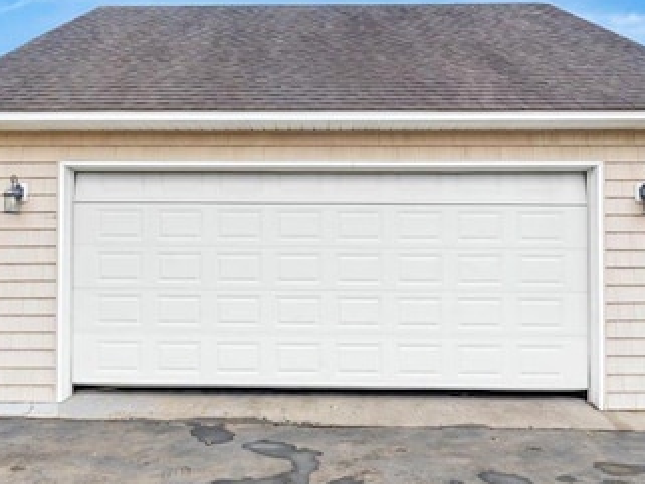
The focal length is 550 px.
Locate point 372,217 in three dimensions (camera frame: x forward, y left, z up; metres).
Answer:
(5.80, -0.51, 0.26)

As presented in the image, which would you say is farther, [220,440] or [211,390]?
[211,390]

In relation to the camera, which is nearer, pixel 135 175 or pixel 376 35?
pixel 135 175

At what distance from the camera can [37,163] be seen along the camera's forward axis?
18.1 feet

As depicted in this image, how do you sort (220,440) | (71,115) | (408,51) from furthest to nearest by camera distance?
(408,51), (71,115), (220,440)

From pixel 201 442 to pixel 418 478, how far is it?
1.74 metres

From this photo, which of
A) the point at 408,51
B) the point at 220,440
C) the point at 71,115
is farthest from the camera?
the point at 408,51

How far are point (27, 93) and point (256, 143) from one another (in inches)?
94.1

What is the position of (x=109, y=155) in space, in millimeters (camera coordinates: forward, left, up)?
(5578, 2220, 901)

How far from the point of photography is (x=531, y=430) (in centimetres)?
484

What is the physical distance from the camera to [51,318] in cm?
544

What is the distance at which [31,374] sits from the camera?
5.42 meters

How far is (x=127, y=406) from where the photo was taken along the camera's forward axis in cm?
530

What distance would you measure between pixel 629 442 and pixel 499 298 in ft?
5.56

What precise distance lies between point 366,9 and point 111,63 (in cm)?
379

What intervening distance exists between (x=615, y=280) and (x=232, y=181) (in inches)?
157

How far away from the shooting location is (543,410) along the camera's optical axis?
537 cm

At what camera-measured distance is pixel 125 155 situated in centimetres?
559

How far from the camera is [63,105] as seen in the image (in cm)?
530

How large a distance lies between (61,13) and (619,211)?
46.8 feet

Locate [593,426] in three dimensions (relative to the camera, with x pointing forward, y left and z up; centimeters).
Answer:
(499, -238, -163)

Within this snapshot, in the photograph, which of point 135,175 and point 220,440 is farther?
point 135,175

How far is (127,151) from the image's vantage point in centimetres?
559
